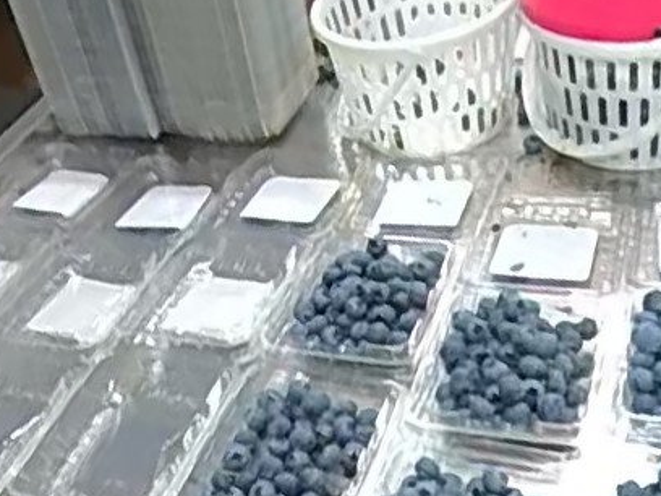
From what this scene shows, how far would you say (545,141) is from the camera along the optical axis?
30.37 inches

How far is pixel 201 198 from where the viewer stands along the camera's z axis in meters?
0.803

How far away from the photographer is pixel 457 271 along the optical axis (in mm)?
645

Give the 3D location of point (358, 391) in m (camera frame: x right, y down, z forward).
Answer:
(0.018, 0.091, 0.590)

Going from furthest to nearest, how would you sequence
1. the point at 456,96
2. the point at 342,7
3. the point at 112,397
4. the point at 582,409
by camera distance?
the point at 342,7 → the point at 456,96 → the point at 112,397 → the point at 582,409

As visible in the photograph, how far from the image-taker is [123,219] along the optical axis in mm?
790

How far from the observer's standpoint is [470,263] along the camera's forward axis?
65.0 cm

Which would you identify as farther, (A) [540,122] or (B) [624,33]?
(A) [540,122]

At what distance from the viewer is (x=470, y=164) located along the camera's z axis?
0.753m

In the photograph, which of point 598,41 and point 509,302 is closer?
point 509,302

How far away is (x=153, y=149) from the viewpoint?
882mm

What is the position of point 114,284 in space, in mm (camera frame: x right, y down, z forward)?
(-167, 28, 730)

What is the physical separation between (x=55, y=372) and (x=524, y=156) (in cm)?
40.7

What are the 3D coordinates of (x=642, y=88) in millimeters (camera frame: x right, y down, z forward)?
(224, -115, 666)

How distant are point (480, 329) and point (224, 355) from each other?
0.178 metres

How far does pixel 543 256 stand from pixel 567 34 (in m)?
0.164

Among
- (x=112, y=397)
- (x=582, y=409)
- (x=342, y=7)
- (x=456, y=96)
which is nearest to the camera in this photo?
(x=582, y=409)

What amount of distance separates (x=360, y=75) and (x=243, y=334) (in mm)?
259

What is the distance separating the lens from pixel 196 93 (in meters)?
0.827

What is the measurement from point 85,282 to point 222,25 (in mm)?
240

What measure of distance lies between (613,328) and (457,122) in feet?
0.886

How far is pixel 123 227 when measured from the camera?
0.778 meters
